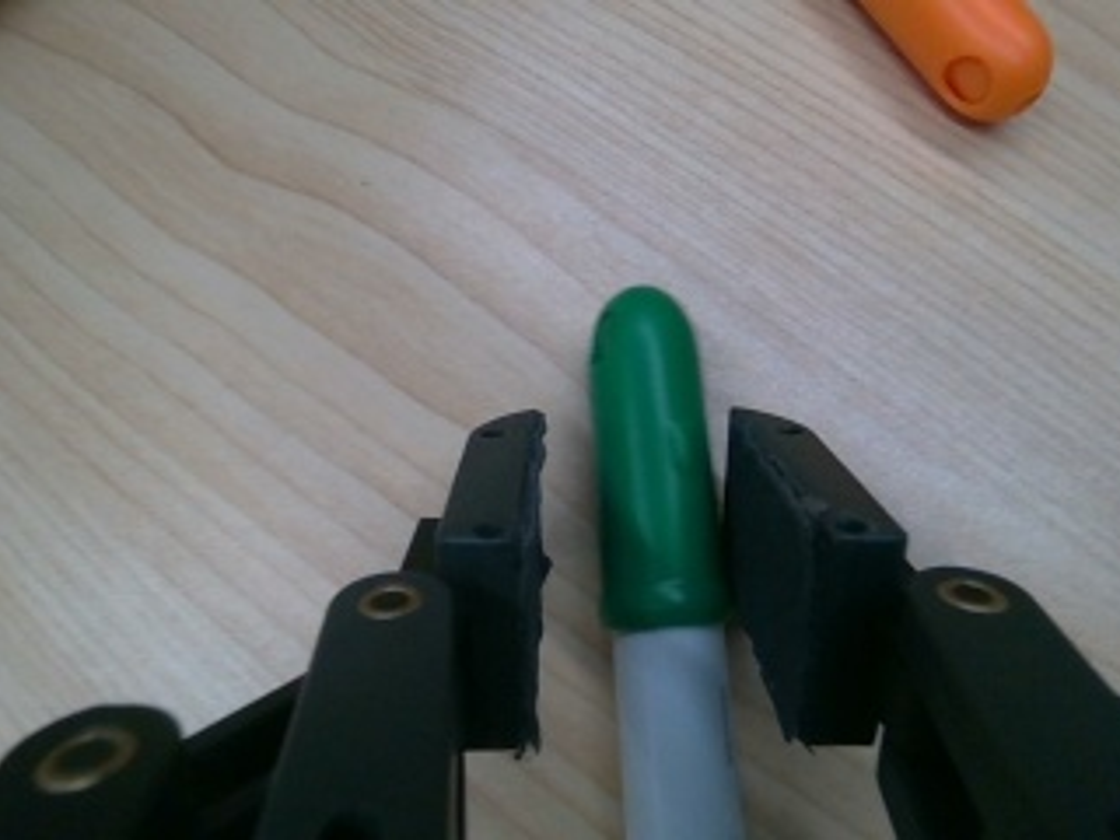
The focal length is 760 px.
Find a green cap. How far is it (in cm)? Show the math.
Pixel: (656, 481)
Edges: (648, 287), (665, 623)
Size in the image = √((665 − 648)² + (623 − 287)²) = 336 px
Real size ≈ 4.2 cm
Distance = focal length × real size / size in the image = 760 × 4.2 / 336 = 9.5 cm
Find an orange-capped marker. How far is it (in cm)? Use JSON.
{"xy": [974, 43], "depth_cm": 11.8}
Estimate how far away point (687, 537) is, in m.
0.09
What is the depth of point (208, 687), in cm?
10.8
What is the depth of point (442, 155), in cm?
13.0
